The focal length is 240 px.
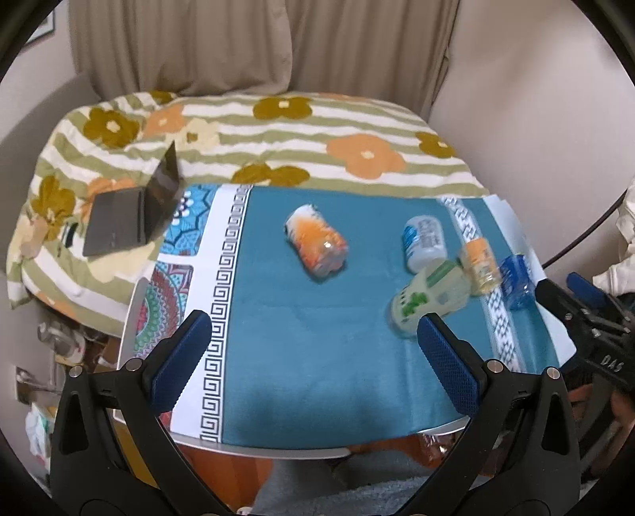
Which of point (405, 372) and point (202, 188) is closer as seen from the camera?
point (405, 372)

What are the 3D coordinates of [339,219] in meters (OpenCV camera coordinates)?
(0.039, -0.039, 0.406)

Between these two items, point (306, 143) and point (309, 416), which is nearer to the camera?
point (309, 416)

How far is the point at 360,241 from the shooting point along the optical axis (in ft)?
1.261

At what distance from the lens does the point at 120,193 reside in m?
0.630

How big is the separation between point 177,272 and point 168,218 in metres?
0.385

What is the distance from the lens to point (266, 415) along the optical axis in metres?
0.224

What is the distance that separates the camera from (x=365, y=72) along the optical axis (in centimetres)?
116.0

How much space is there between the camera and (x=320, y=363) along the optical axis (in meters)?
0.270

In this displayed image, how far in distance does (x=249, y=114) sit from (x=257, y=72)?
36.9 centimetres

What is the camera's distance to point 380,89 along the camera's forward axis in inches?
49.21

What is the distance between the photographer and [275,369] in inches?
10.25

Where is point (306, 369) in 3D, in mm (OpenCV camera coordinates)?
(-11, 151, 264)

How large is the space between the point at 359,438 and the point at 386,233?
0.312 metres

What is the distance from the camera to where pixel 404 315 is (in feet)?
0.870

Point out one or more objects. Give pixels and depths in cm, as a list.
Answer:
- flowered bedding [277, 131]: 86.9 cm
- laptop [134, 214]: 59.8 cm

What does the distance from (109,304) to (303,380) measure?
0.603m

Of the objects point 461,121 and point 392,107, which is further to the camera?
point 392,107
